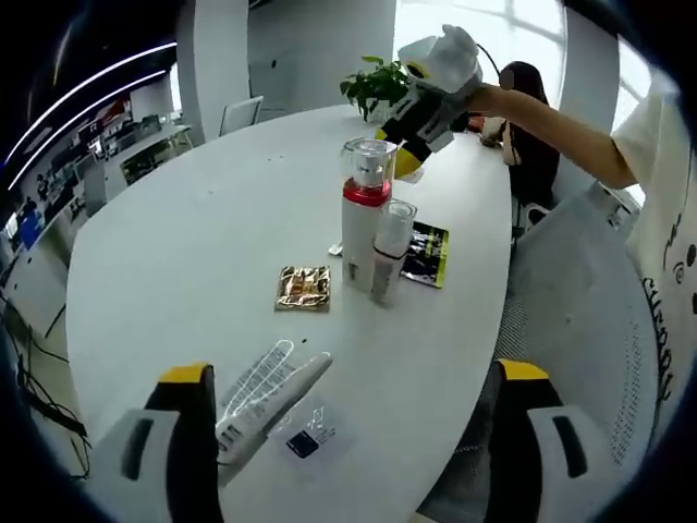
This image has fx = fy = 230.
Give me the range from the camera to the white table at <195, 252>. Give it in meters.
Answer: 0.310 meters, roughly.
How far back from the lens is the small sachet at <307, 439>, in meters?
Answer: About 0.154 meters.
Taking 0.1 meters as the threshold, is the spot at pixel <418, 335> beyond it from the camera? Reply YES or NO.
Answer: YES
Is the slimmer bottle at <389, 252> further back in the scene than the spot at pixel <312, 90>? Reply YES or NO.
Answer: NO
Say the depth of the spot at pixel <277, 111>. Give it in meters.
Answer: 2.704 meters from the camera.
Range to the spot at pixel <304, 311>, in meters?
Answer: The depth is 0.252 meters.
